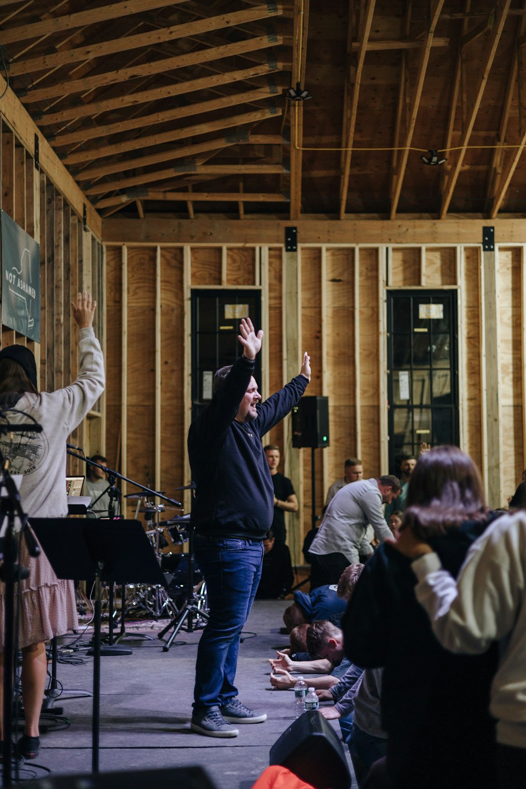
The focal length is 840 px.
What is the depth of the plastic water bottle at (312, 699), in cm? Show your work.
Edge pixels: (311, 687), (312, 710)
Real size ≈ 10.2 cm
Apparent size = sqrt((312 - 311)^2 + (710 - 687)^2) = 23 px
Depth = focal length * real size / apparent size = 840 * 10.2 / 23 = 372.5 cm
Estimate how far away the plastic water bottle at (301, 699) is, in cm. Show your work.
Edge pixels: (299, 676), (302, 714)
Real size ≈ 18.4 cm
Apparent size = sqrt((302 - 299)^2 + (714 - 676)^2) = 38 px
Depth = focal length * real size / apparent size = 840 * 18.4 / 38 = 406.7 cm
